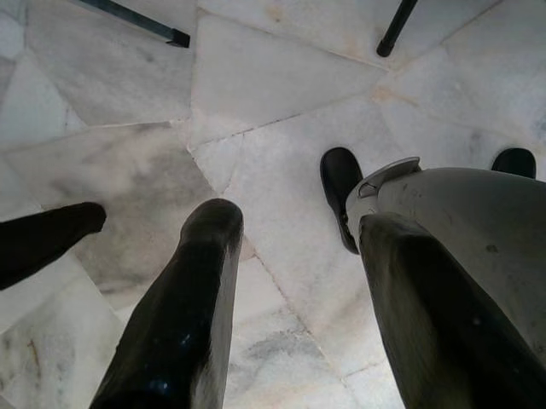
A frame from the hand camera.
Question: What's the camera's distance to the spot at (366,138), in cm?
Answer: 59.8 cm.

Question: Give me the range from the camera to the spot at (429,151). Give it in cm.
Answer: 59.3 cm.

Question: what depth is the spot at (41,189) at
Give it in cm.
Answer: 65.8 cm.

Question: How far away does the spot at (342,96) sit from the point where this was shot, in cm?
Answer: 59.0 cm.

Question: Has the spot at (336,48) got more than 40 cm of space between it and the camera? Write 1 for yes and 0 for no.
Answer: 1

